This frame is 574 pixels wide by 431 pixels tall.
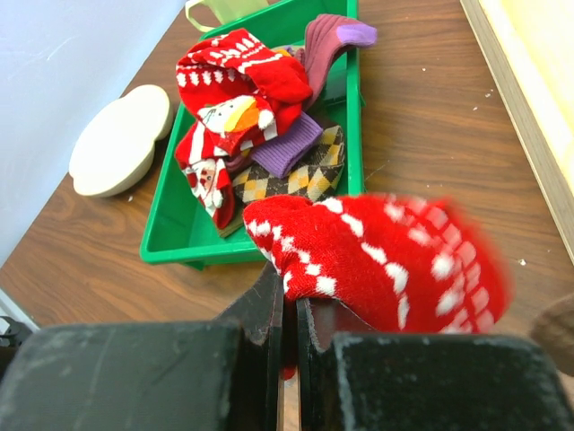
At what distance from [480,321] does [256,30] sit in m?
0.511

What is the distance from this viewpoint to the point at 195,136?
389 millimetres

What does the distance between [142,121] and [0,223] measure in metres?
0.333

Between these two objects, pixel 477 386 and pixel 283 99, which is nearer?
pixel 477 386

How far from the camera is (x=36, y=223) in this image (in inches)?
24.76

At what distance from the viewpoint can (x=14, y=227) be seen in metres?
0.644

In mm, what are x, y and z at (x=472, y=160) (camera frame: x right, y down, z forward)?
(170, -58, 334)

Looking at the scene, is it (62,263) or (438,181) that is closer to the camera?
(438,181)

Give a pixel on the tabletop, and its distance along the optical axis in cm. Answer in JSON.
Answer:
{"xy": [421, 117], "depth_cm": 37.9}

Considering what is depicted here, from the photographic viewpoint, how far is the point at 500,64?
0.329 metres

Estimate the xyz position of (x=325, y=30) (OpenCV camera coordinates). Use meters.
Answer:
(0.033, -0.203, 0.375)

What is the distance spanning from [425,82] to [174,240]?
13.50 inches

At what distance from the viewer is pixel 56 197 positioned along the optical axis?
2.089 feet

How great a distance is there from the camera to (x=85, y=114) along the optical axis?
0.693m

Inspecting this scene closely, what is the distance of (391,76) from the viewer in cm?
42.2

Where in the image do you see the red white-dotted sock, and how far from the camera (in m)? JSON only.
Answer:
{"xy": [386, 265], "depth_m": 0.112}

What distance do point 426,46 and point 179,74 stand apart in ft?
0.951

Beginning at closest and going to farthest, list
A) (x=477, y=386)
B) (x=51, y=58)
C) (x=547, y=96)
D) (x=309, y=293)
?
(x=477, y=386) → (x=309, y=293) → (x=547, y=96) → (x=51, y=58)

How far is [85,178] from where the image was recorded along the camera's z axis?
55.4 cm
